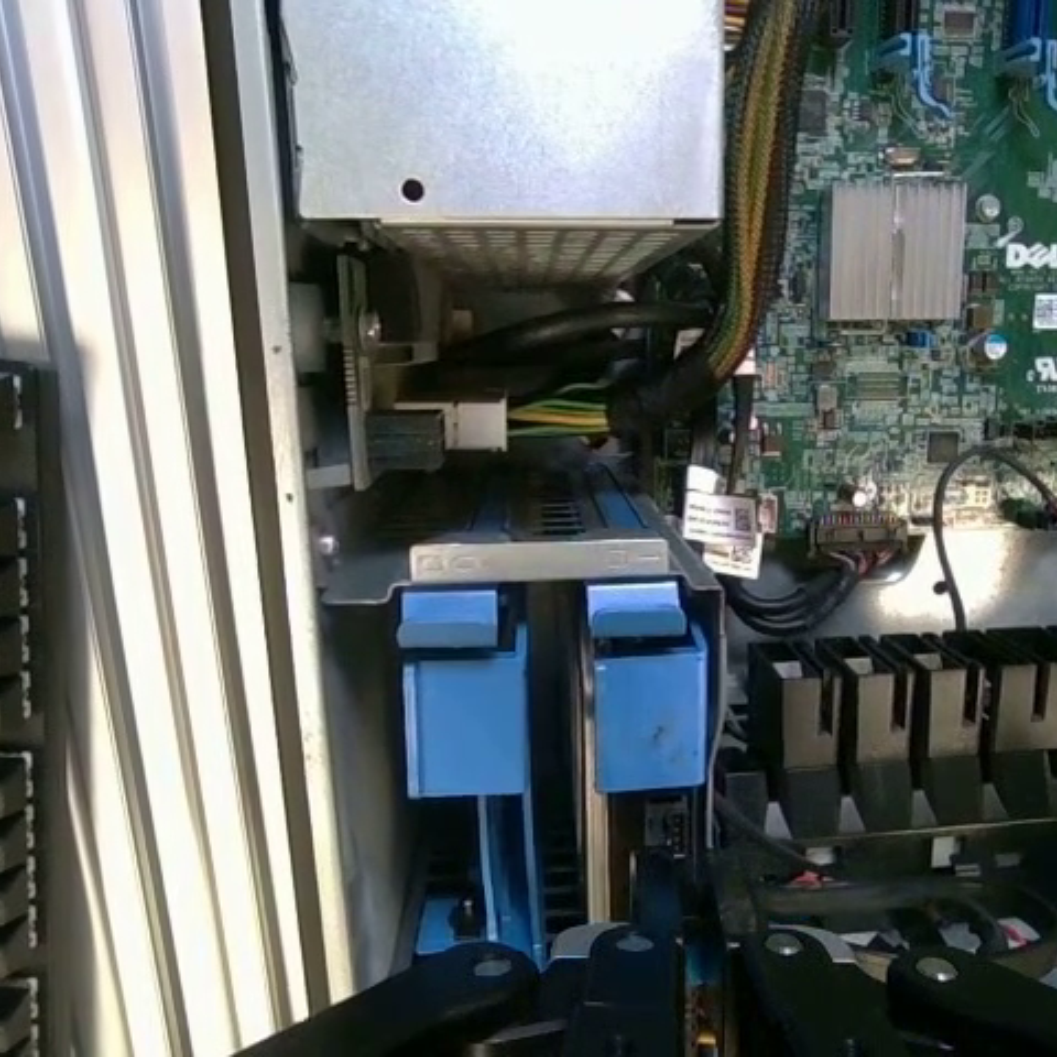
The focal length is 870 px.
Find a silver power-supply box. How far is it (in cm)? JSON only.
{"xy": [525, 142], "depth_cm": 12.4}
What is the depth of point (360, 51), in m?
0.119
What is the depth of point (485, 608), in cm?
14.7
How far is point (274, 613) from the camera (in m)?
0.131
